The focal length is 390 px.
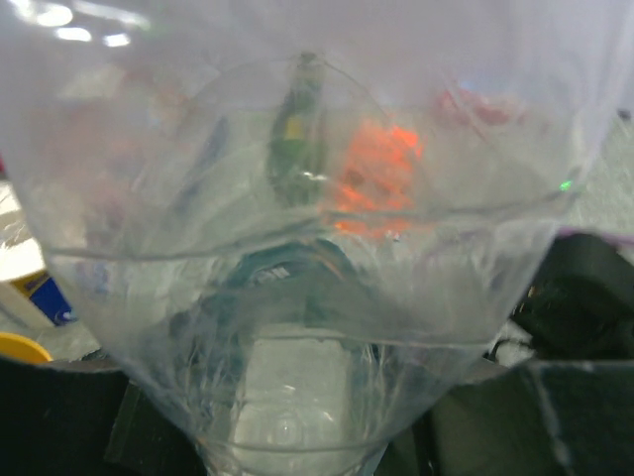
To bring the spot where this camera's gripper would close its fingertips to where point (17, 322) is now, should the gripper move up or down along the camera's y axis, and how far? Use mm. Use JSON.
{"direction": "down", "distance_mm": 63}

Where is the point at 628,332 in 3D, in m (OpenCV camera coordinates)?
(0.170, 0.050, 0.209)

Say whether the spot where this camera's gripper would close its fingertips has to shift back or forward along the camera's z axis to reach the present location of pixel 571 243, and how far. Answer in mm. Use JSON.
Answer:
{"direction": "forward", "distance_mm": 68}

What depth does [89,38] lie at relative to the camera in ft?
1.229

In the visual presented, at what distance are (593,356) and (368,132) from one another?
0.227 meters

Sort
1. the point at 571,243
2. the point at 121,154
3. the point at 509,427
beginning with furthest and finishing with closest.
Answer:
the point at 121,154 > the point at 571,243 > the point at 509,427

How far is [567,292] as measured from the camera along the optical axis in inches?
8.29

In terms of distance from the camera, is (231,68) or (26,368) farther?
(231,68)

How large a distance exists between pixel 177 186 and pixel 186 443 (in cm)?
29.2

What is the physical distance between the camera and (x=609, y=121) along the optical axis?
2.473 feet

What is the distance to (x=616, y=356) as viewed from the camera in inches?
8.76

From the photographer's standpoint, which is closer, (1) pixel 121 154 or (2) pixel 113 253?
(2) pixel 113 253

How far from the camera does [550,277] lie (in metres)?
0.211

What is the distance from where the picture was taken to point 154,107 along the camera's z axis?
35.8 cm

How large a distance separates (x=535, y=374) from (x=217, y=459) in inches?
2.77

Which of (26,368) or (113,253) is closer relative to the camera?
(26,368)

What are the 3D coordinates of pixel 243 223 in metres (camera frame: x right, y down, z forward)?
(-0.057, -0.013, 0.305)

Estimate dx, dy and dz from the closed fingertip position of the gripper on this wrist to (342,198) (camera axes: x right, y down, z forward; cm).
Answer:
(2.7, -5.1, 16.5)

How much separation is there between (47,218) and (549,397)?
1.300 feet

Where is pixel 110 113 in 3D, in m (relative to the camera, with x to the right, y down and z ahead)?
(-0.191, -0.118, 0.357)

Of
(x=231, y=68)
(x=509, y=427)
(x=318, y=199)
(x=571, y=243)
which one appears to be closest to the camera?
(x=509, y=427)

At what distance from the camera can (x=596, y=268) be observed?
0.204 metres

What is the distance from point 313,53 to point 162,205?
197mm

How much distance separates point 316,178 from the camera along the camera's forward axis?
321 mm

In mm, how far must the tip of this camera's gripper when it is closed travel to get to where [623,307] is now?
178

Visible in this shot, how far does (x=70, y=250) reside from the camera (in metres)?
0.326
